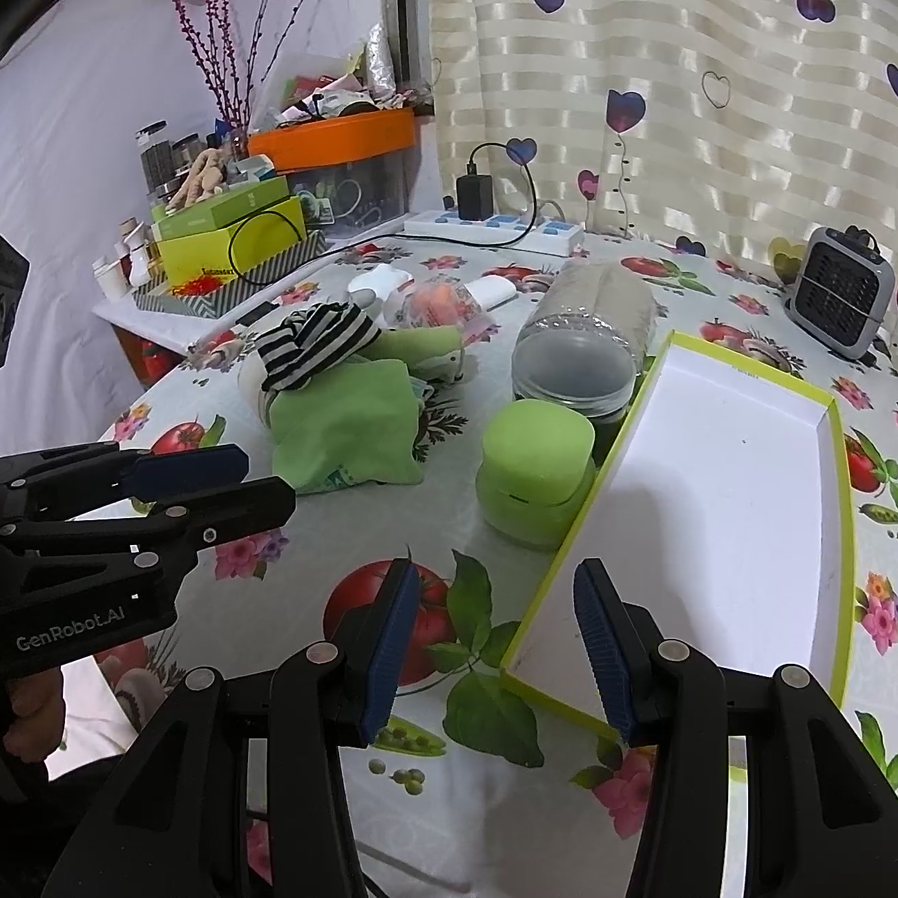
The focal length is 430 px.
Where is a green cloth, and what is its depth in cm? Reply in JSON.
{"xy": [347, 428], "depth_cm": 22.5}
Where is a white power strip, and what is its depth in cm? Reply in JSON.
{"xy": [555, 238], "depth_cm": 48.0}
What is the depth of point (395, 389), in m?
0.227
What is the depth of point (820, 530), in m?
0.209
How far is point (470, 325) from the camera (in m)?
0.346
